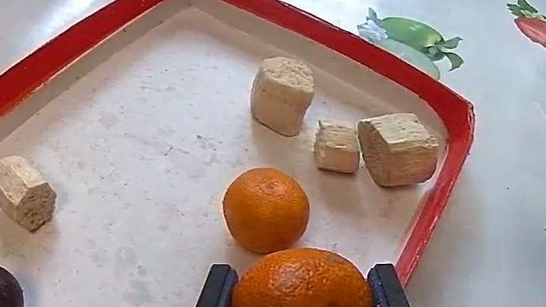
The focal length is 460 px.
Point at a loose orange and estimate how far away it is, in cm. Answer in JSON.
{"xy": [266, 209], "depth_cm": 17.5}
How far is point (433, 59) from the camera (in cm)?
30.8
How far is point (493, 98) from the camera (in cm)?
29.4
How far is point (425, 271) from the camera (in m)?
0.20
